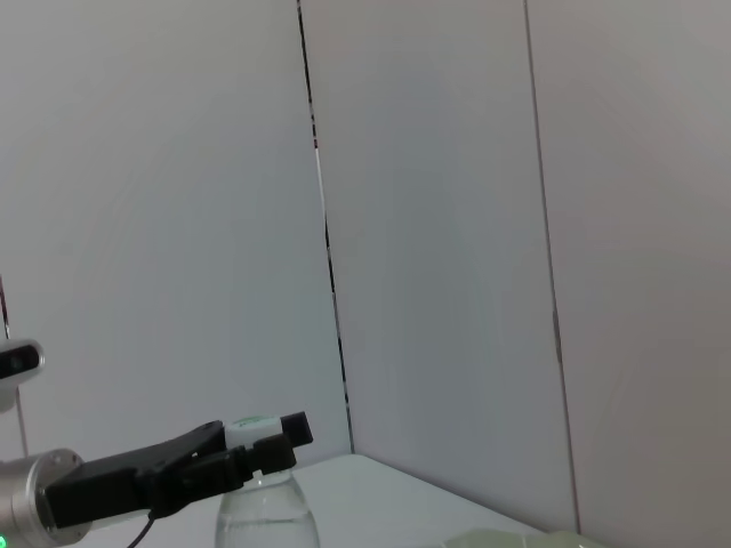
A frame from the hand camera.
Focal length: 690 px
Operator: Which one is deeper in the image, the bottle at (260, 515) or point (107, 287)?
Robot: point (107, 287)
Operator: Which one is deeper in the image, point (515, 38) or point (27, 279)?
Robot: point (27, 279)
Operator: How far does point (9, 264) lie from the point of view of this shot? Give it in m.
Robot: 0.760
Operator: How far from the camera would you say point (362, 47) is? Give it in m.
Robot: 0.827
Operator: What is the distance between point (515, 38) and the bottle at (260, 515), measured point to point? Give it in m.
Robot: 0.463
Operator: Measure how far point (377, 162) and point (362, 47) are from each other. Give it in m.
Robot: 0.137
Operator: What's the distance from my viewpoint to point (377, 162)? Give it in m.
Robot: 0.832
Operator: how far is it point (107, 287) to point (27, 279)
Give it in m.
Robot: 0.083
